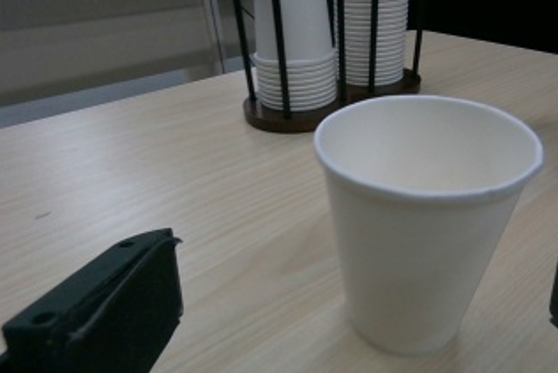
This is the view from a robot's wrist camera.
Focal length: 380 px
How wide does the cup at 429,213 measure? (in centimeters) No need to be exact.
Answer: Just about 7 cm.
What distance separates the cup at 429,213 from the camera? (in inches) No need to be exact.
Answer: It's 4 in away.
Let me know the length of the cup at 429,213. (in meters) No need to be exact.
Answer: Approximately 0.10 m.
